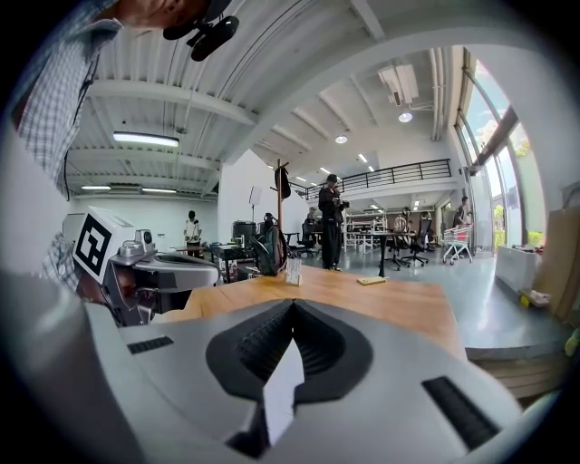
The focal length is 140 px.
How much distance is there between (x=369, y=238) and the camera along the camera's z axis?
478.7 centimetres

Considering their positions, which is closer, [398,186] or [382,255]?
[382,255]

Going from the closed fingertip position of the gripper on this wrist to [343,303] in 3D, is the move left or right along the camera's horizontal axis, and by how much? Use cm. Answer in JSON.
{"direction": "right", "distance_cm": 21.2}

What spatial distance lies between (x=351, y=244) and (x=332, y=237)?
3.388 meters

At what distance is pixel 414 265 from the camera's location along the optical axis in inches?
86.21

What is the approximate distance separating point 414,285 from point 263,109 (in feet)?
8.281

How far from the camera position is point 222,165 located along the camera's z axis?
287.1cm

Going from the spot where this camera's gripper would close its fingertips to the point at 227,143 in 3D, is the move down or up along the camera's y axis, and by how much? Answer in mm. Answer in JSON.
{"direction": "up", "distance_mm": 1894}

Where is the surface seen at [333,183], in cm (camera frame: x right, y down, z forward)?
(60.4, -76.5, 200.0)

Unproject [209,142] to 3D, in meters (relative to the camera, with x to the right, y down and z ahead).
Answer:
(-1.702, -1.837, 2.232)

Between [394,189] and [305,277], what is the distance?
5440mm

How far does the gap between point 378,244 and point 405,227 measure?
417.9 cm

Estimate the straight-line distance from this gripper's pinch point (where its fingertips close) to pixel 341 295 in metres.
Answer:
0.572

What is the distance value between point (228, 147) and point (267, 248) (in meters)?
2.609

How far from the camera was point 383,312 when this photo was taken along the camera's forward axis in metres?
0.404

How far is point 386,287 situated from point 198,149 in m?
3.736

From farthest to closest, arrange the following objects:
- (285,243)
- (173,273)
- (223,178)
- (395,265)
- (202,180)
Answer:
(202,180) > (223,178) > (395,265) > (285,243) > (173,273)

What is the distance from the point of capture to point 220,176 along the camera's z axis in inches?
117.22

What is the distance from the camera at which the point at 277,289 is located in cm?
67.3

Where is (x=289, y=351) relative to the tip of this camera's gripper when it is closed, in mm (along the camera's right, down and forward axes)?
(-3, 236, 168)

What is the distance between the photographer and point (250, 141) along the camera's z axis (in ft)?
6.756

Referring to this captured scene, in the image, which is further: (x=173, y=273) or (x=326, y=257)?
(x=326, y=257)

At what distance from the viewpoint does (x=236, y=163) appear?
3190 mm

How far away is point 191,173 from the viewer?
344.1 cm

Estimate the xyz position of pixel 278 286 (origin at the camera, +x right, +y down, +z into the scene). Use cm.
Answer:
(-8.2, 29.2, 71.5)

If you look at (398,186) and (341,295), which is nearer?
(341,295)

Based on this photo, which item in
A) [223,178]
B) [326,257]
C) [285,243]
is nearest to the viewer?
[285,243]
